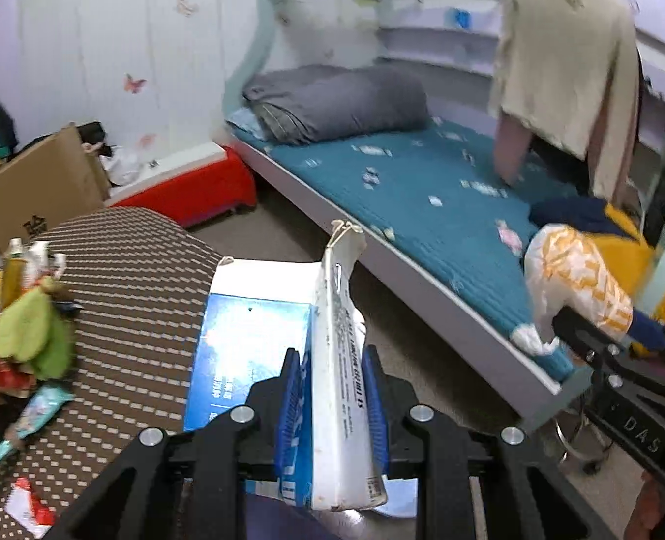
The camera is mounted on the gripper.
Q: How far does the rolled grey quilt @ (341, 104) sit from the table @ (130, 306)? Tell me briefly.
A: The estimated distance from the rolled grey quilt @ (341, 104) to the table @ (130, 306) is 128.6 cm.
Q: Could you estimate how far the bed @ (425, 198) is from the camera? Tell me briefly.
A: The distance from the camera to the bed @ (425, 198) is 88.0 cm.
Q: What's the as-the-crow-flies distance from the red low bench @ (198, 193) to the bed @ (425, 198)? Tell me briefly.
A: The distance separating the red low bench @ (198, 193) and the bed @ (425, 198) is roughly 109.9 cm.
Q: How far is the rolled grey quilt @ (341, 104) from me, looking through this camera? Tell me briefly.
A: The rolled grey quilt @ (341, 104) is at a depth of 122.1 cm.
